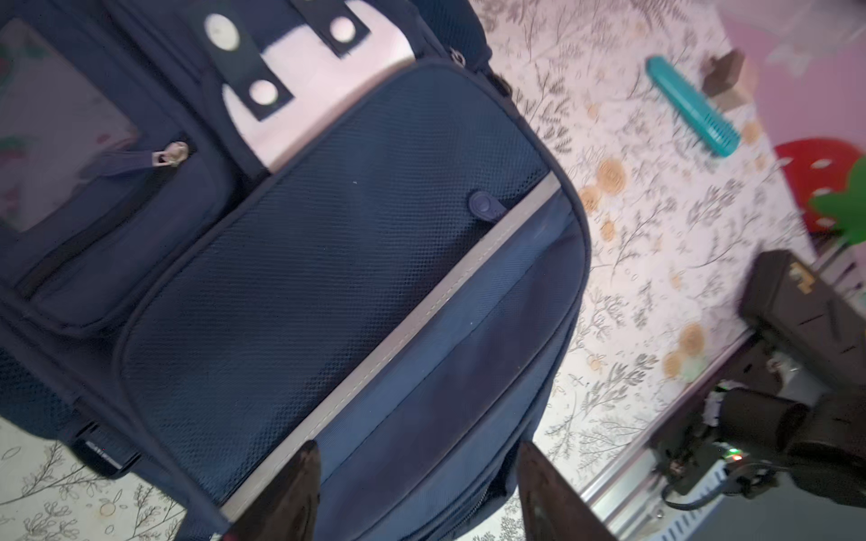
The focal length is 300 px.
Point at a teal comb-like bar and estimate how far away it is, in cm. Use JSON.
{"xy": [714, 128], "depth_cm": 35.0}
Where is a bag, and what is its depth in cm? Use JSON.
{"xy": [359, 316], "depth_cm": 15.5}
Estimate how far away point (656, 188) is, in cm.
34.3
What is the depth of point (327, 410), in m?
0.145
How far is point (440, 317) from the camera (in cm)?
15.1
